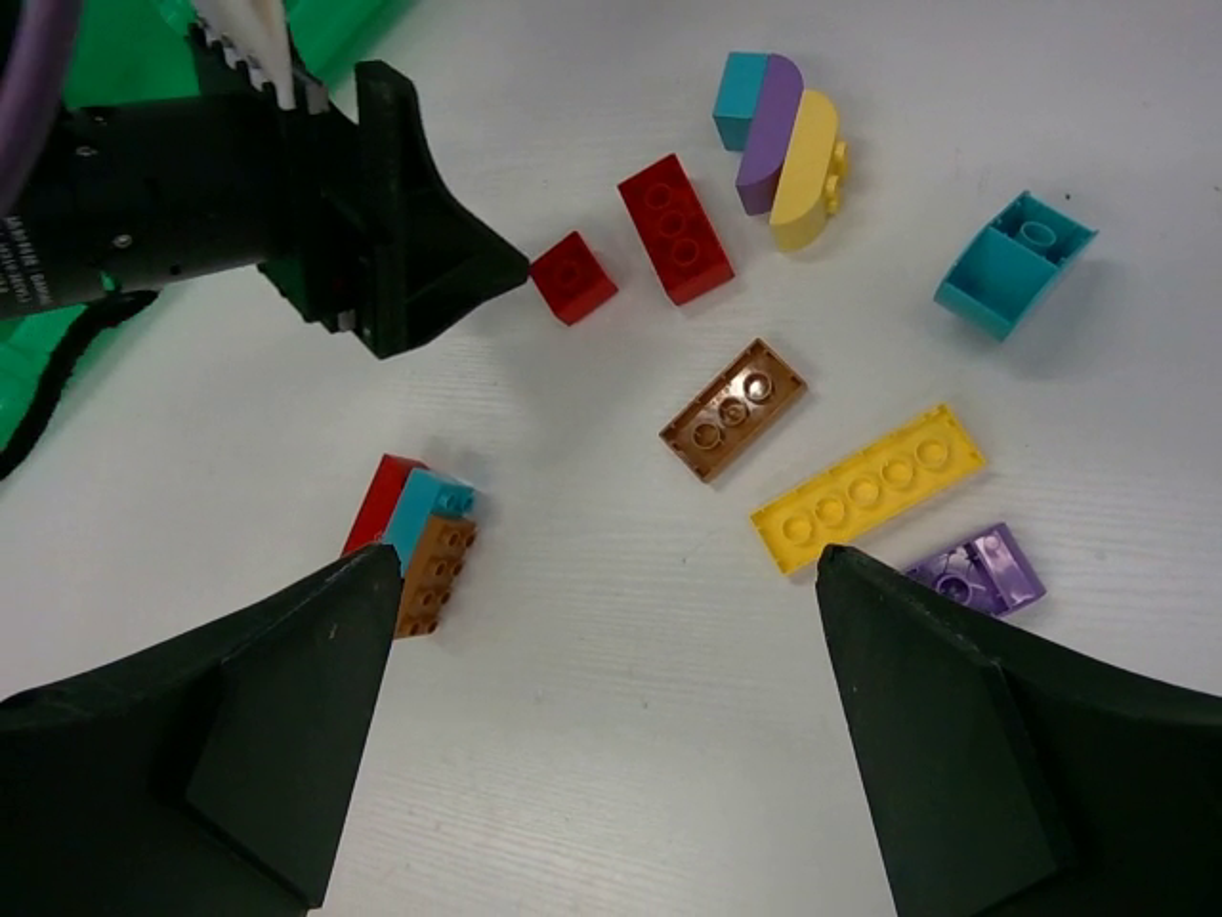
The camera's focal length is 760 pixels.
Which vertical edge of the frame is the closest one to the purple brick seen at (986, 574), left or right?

right

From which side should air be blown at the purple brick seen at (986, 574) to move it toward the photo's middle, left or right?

right

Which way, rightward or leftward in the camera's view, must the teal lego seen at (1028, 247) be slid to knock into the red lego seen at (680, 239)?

leftward

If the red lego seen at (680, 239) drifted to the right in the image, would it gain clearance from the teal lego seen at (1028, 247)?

no

